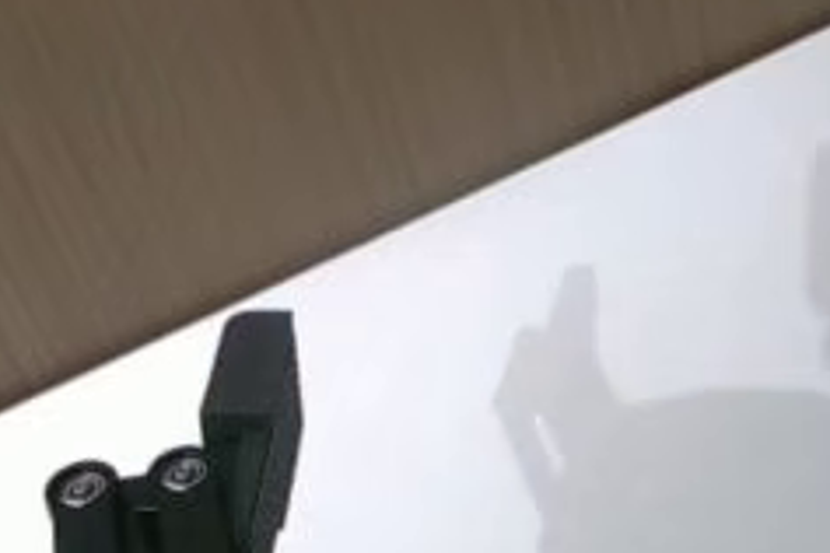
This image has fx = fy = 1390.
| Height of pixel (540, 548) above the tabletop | 0.0cm. |
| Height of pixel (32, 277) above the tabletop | 3.9cm. |
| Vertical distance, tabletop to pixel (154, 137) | 6.3cm. |
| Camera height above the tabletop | 23.5cm. |
